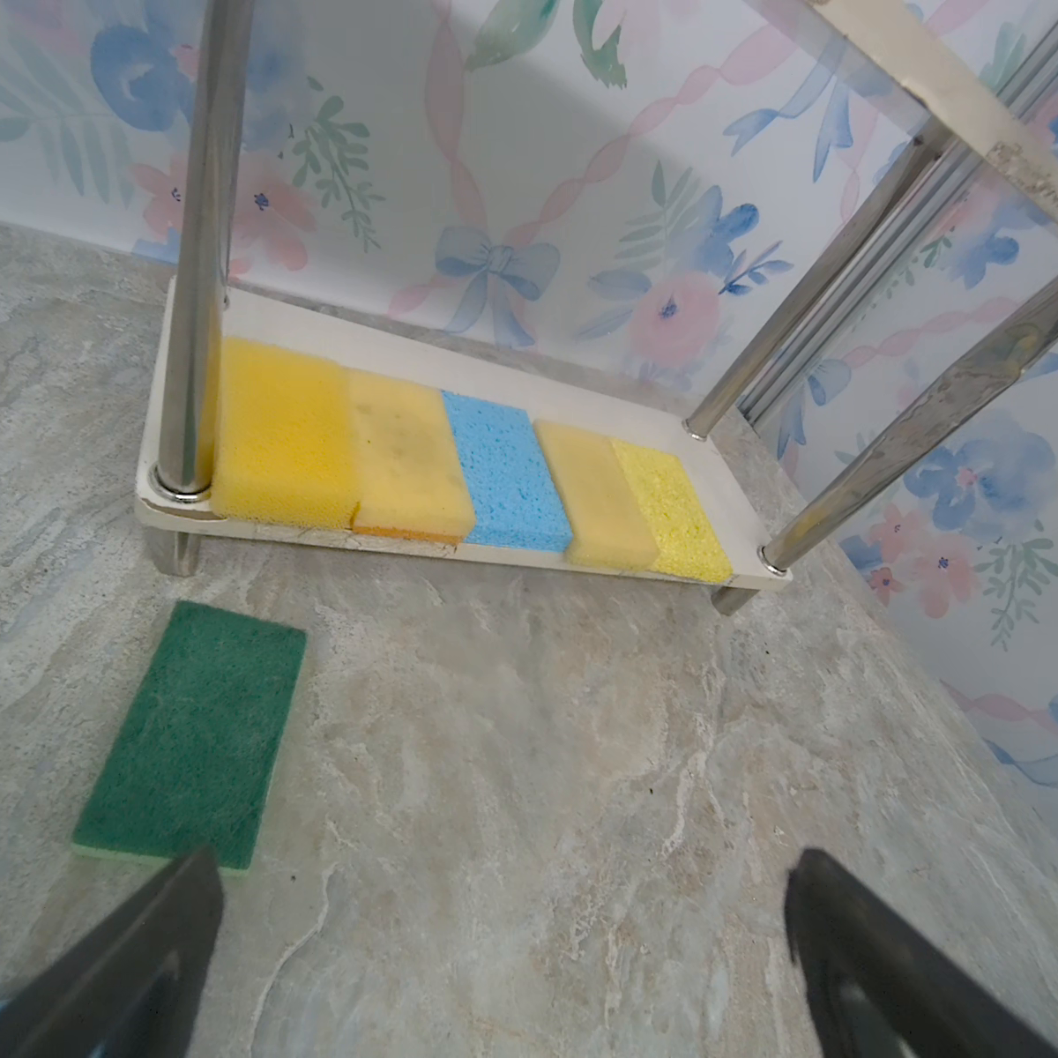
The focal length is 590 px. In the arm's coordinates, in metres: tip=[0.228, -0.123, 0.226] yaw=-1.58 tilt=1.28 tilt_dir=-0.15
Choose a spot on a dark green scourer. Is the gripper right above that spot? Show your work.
Dark green scourer: pixel (197, 733)
Where the gripper would land: below the picture
Offset right in the picture ≈ -0.063 m
Offset up in the picture ≈ 0.109 m
Picture right, in the arm's axes = (cos(yaw), sin(yaw)) = (cos(-1.58), sin(-1.58)) = (-0.009, -1.000)
Picture up, in the arm's axes = (-sin(yaw), cos(yaw)) = (1.000, -0.009)
Move = offset right * picture right + offset up * picture up = -0.063 * (-0.009, -1.000) + 0.109 * (1.000, -0.009) = (0.110, 0.062) m
Target = tip + move = (0.228, -0.123) + (0.110, 0.062) = (0.338, -0.061) m
Length of the move = sqrt(0.110^2 + 0.062^2) = 0.126 m
Lined up (within 0.02 m)? 0.126 >= 0.02, so no
